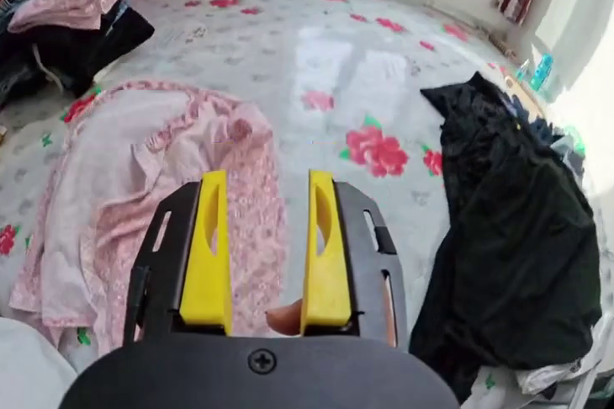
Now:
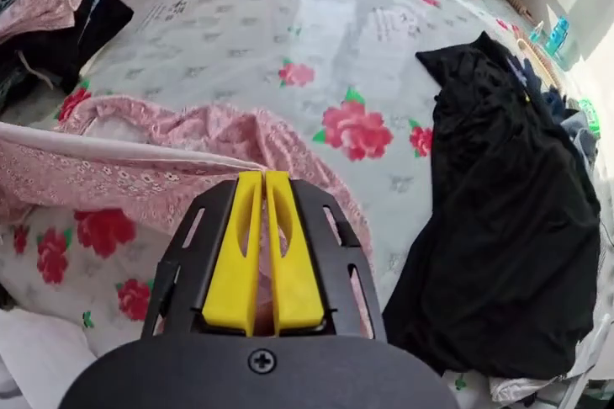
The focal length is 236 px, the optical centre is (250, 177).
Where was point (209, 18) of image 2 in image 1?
[229, 44]
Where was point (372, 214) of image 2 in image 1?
[396, 225]
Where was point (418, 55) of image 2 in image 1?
[422, 91]
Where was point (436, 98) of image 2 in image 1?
[441, 126]
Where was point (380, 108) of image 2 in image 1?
[395, 134]
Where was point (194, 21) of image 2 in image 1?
[215, 46]
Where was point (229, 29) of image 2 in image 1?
[250, 56]
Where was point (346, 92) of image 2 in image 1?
[364, 118]
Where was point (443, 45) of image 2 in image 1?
[442, 83]
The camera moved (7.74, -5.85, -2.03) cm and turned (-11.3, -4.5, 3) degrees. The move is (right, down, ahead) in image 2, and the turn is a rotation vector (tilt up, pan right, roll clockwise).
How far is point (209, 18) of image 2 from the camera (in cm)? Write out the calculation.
Match in image 1: (229, 44)
Lens distortion: too large to triangulate
Depth ≈ 56.0 cm
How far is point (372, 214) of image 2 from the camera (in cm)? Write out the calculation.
Match in image 1: (396, 225)
Lens distortion: too large to triangulate
Depth ≈ 35.1 cm
